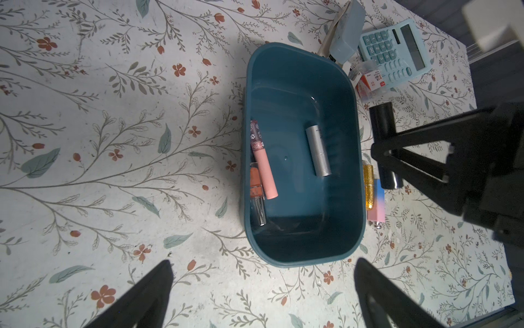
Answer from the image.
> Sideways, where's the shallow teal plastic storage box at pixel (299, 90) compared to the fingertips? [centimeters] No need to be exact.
6 to the right
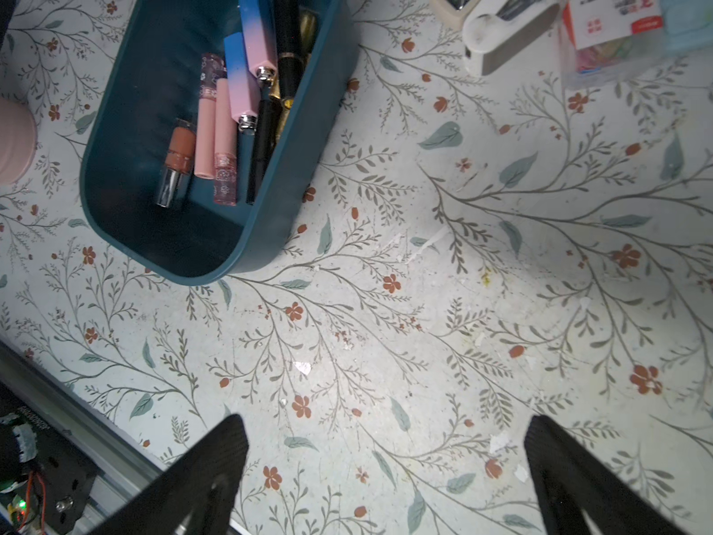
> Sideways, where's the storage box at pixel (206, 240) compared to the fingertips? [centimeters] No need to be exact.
17 to the left
